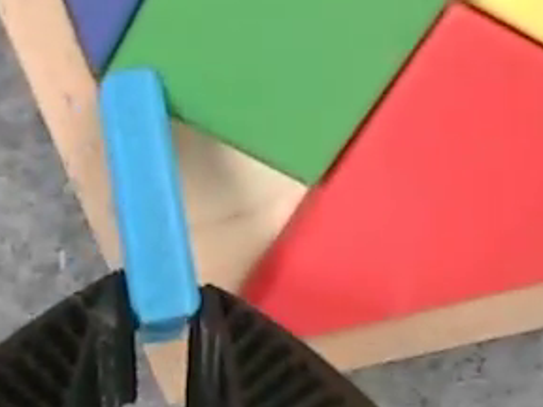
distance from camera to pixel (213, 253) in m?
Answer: approx. 0.141 meters
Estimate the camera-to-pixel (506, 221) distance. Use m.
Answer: approx. 0.135 meters
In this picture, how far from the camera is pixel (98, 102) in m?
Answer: approx. 0.116 meters
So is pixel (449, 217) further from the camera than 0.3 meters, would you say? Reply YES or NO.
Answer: NO
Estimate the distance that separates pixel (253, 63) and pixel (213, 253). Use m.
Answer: approx. 0.037 meters
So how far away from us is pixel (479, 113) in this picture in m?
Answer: approx. 0.126 meters
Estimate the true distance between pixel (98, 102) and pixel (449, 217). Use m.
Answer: approx. 0.056 meters
